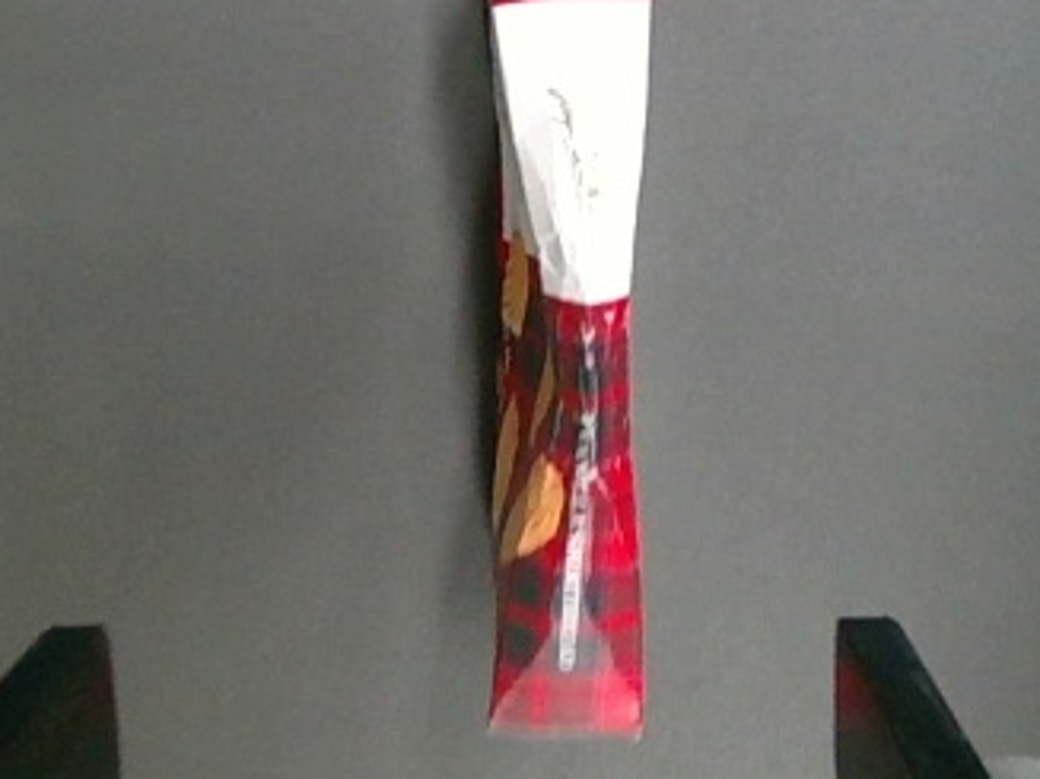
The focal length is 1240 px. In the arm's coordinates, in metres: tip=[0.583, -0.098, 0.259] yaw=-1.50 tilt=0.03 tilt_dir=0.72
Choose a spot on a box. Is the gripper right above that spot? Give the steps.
Box: pixel (570, 338)
Where the gripper would land: (520, 328)
Error right in the image ≈ 0.015 m
Error up in the image ≈ 0.008 m
Image right, in the arm's axes = (cos(yaw), sin(yaw)) = (cos(-1.50), sin(-1.50)) = (0.071, -0.997)
Image up, in the arm's axes = (-sin(yaw), cos(yaw)) = (0.997, 0.071)
Move = error right · image right + error up · image up = 0.015 · (0.071, -0.997) + 0.008 · (0.997, 0.071) = (0.009, -0.014) m
New position = tip + move = (0.583, -0.098) + (0.009, -0.014) = (0.592, -0.112) m
Length of the move = √(0.009² + (-0.014)²) = 0.017 m
Lined up (within 0.02 m)? 0.017 < 0.02, so yes
